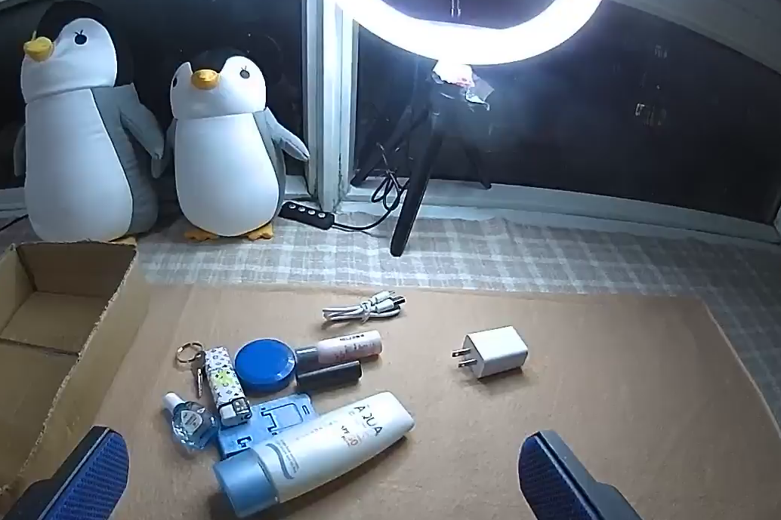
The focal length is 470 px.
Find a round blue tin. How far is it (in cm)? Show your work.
Position in the image: (265, 364)
Edge pixels: (235, 372), (296, 359)
Size in pixels = sqrt((296 - 235)^2 + (372 - 359)^2) = 62 px
Real size ≈ 5.0 cm
Distance = focal length * real size / size in pixels = 470 * 5.0 / 62 = 37.9 cm
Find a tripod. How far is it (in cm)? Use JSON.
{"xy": [443, 110], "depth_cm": 45.1}
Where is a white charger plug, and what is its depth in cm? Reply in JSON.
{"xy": [494, 352], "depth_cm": 36.8}
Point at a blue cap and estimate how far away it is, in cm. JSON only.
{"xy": [249, 485], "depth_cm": 27.6}
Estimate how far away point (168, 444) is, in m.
0.33
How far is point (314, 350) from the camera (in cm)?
38.3
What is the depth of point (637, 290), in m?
0.47
